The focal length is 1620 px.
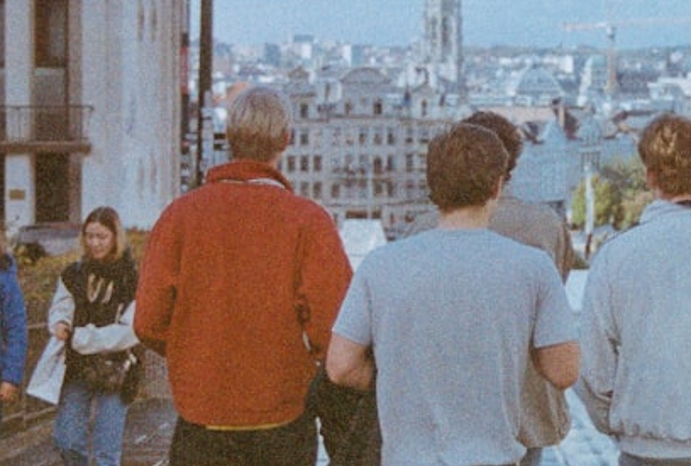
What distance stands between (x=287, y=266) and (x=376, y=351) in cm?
57

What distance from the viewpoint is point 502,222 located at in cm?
512

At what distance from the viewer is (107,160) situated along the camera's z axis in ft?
101

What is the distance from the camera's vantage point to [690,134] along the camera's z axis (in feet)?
15.8

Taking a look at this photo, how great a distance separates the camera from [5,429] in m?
11.5

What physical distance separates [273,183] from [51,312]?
3433 millimetres

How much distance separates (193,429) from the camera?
501cm

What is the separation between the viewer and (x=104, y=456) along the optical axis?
8096 millimetres

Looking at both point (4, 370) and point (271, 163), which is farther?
point (4, 370)

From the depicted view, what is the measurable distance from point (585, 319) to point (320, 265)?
2.64 feet

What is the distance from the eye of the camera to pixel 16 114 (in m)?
30.6

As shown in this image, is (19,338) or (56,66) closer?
(19,338)

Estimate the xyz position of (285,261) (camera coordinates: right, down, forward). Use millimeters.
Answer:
(-177, 84, 4918)

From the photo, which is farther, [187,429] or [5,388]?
[5,388]

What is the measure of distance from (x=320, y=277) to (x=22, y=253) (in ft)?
35.4

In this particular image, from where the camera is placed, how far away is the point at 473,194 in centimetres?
447

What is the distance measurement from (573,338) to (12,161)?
2697cm

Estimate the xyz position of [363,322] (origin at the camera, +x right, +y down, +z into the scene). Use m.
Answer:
(0.05, 0.24, 4.50)

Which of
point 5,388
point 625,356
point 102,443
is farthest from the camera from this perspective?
point 102,443

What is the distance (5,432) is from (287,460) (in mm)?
6775

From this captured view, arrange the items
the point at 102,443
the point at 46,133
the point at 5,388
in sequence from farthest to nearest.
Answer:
1. the point at 46,133
2. the point at 102,443
3. the point at 5,388

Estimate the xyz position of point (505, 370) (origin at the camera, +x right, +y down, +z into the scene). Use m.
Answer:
(0.44, 0.38, 4.45)

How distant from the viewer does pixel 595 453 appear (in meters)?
10.3
